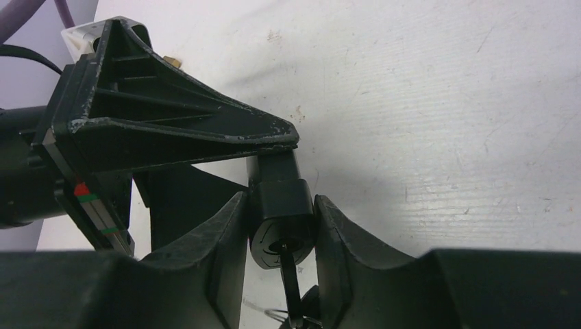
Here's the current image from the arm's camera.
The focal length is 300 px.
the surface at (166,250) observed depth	77 mm.
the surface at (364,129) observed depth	223 mm.
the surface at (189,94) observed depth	143 mm.
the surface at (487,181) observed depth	172 mm.
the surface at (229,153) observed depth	121 mm.
